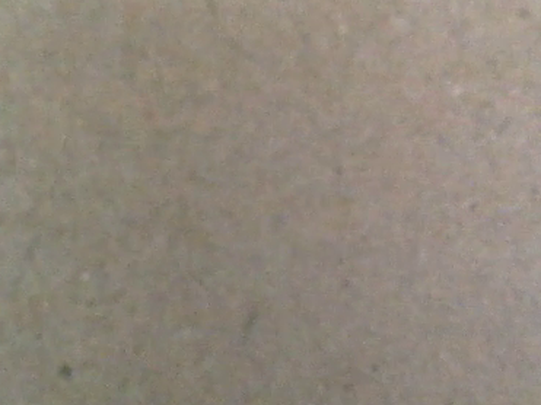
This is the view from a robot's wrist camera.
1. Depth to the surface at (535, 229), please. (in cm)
5.4
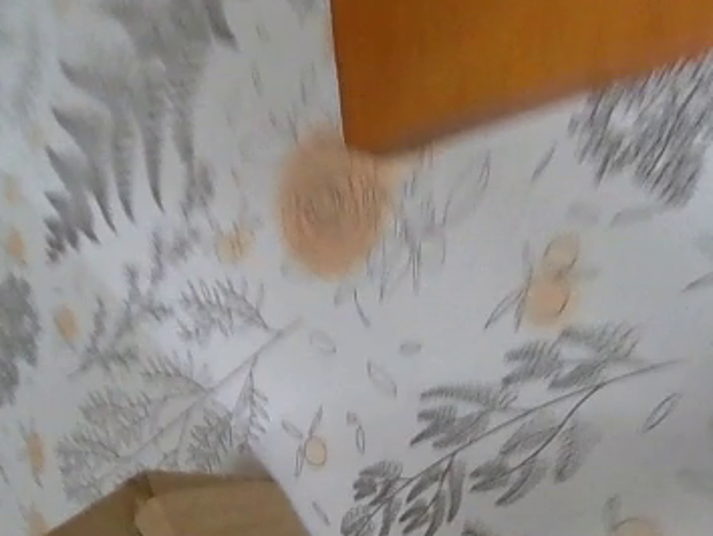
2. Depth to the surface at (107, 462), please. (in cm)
31.1
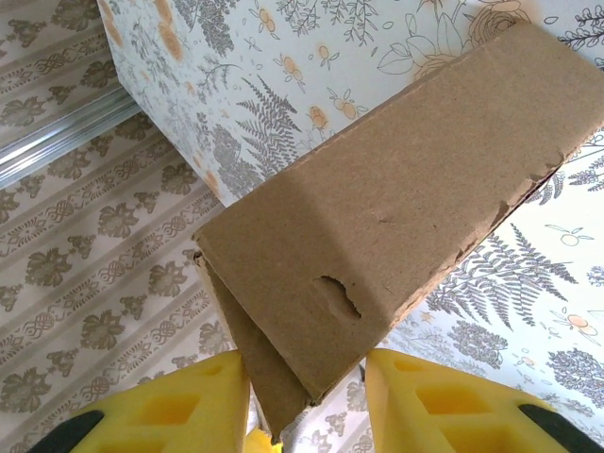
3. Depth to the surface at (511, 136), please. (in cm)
12.0
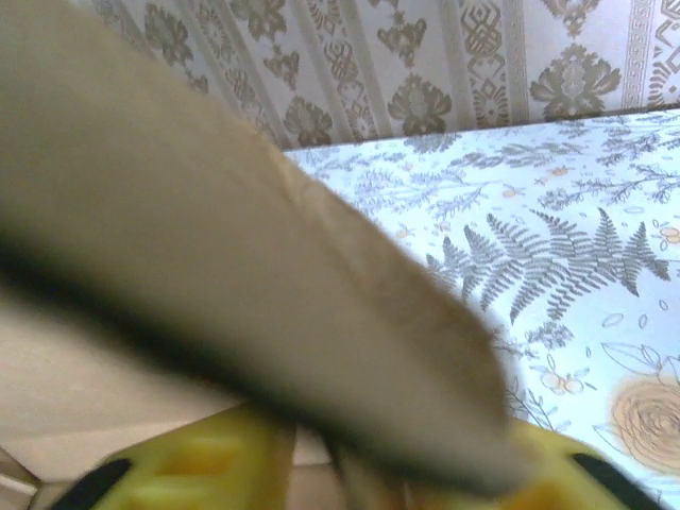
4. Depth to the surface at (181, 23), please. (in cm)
47.0
